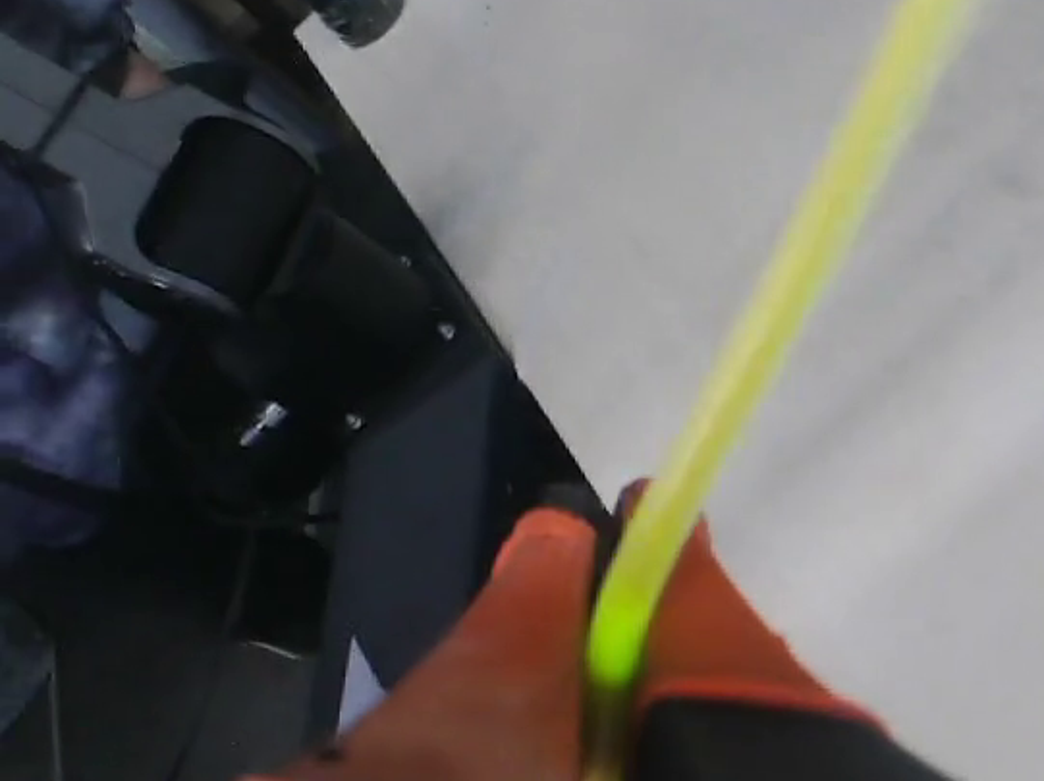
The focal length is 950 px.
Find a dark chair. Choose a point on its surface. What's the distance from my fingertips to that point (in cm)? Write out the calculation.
Where the fingertips would meet: pixel (610, 553), depth ≈ 12.0 cm
Dark chair: pixel (253, 282), depth ≈ 45.4 cm
Ahead = object depth − fingertip depth = 45.4 − 12.0 = 33.4 cm
Right of the fingertips ≈ -17.1 cm
Down from the fingertips ≈ -4.1 cm
Distance = √(ahead² + right² + down²) = √(33.4² + (-17.1)² + (-4.1)²) = 37.7 cm
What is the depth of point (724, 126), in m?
0.529
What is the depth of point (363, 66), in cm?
79.3
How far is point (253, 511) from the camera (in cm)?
56.4
